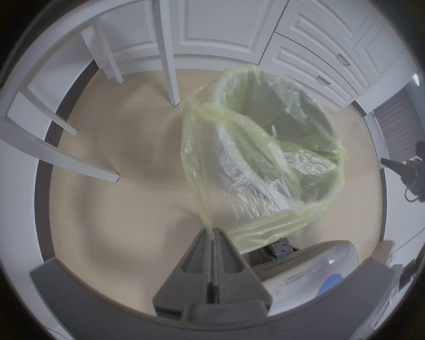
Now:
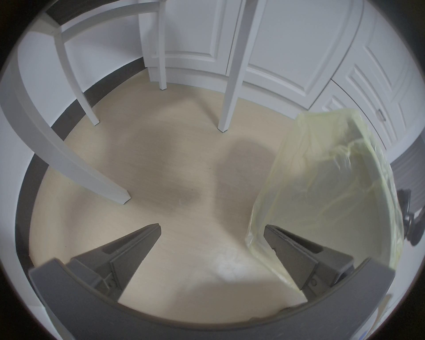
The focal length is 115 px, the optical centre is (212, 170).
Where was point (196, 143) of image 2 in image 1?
[156, 121]
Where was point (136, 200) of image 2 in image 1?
[124, 176]
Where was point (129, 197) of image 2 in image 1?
[118, 175]
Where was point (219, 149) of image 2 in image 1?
[175, 120]
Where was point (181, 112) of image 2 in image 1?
[140, 99]
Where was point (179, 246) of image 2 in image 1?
[160, 197]
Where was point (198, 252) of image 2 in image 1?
[173, 198]
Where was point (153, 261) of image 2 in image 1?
[146, 213]
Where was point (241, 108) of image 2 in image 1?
[192, 79]
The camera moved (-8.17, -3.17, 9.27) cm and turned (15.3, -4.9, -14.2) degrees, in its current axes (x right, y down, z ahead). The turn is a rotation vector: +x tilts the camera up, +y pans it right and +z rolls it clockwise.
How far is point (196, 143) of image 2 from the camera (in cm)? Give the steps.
Match in image 1: (156, 121)
Lens distortion: too large to triangulate
Depth by eye ≈ 31.8 cm
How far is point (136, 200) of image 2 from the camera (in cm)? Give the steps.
Match in image 1: (124, 176)
Lens distortion: too large to triangulate
Depth by eye ≈ 22.7 cm
